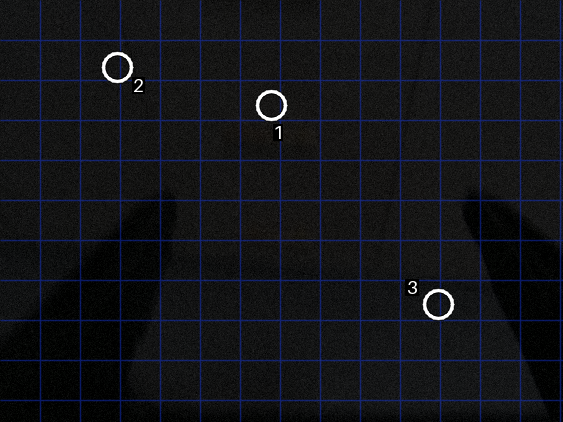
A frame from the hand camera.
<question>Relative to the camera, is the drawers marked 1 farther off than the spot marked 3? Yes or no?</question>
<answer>no</answer>
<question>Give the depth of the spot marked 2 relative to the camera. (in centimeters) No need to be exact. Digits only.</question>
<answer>57</answer>
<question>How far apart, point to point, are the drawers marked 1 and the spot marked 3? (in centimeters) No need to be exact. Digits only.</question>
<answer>59</answer>
